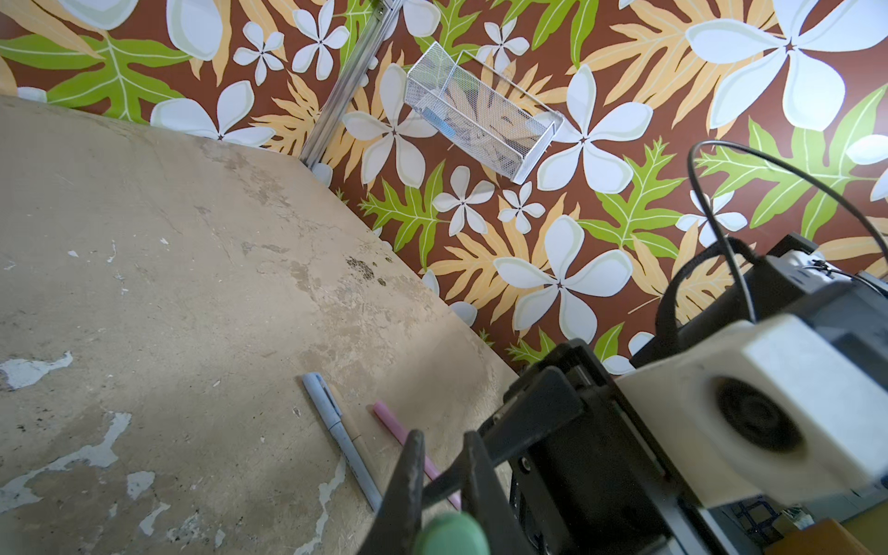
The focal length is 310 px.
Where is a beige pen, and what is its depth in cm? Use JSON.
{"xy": [349, 424], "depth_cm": 30.7}
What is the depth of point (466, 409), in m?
0.465
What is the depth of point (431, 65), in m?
0.613
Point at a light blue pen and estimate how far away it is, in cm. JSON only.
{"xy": [319, 391], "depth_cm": 30.9}
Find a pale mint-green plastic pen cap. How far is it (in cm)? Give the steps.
Pixel: (451, 534)
Edges: (419, 533), (484, 533)
Apparent size = 484 - 419 = 65 px
Physical size ≈ 1.2 cm
Distance = focal length * physical size / apparent size = 310 * 1.2 / 65 = 5.7 cm
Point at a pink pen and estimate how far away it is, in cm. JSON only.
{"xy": [380, 409], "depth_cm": 34.7}
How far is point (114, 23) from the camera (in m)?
0.391
